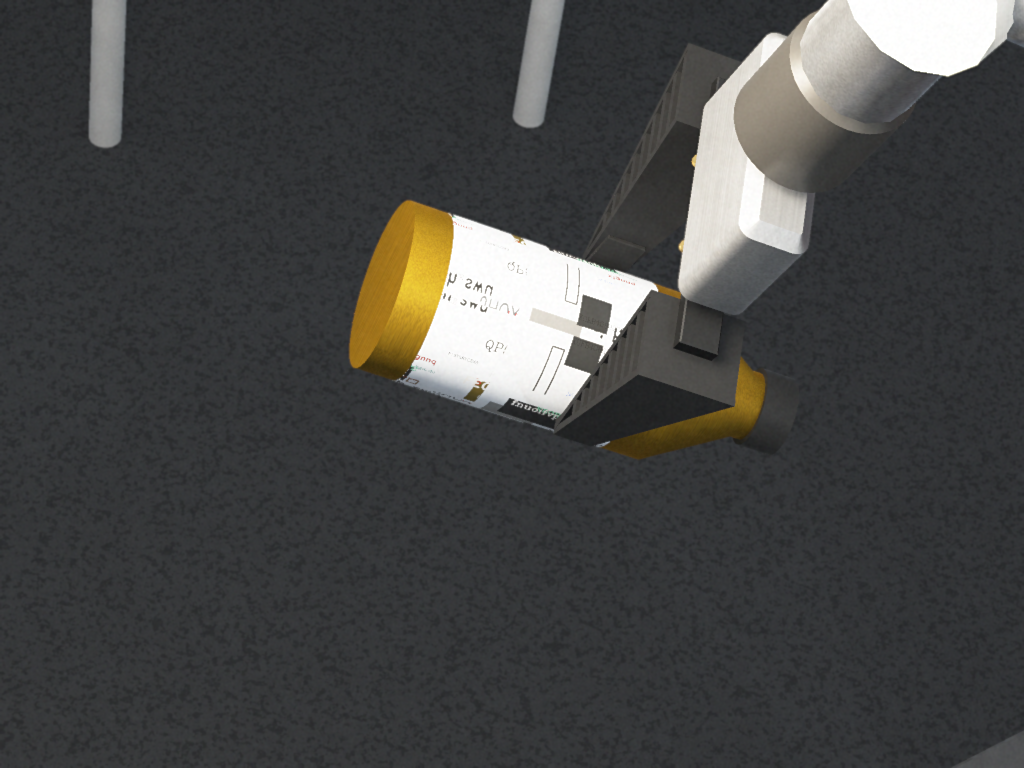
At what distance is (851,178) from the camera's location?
2753mm

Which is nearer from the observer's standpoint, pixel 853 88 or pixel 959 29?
pixel 959 29

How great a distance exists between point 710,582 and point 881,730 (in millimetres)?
183

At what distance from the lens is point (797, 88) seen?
932 mm

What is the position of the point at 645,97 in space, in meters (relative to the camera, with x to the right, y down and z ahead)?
(0.122, -0.261, 2.793)

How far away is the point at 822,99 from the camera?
36.58 inches

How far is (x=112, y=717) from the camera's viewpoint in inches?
89.01

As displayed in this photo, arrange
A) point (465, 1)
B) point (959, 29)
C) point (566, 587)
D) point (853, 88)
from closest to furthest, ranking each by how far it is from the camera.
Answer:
point (959, 29)
point (853, 88)
point (566, 587)
point (465, 1)

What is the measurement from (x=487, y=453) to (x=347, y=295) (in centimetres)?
20.3

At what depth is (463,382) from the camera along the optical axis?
1092mm

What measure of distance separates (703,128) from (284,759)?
130.0 cm

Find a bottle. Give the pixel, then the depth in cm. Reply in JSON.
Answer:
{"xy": [524, 331], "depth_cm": 108.4}

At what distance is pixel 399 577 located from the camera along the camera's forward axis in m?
2.38

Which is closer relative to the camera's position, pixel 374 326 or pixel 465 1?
pixel 374 326

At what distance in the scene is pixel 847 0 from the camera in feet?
2.98

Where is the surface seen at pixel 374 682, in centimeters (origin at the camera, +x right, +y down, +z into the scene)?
(-10.4, 22.5, 231.2)

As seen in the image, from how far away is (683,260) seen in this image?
3.294 feet

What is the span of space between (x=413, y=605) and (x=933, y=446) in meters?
0.48
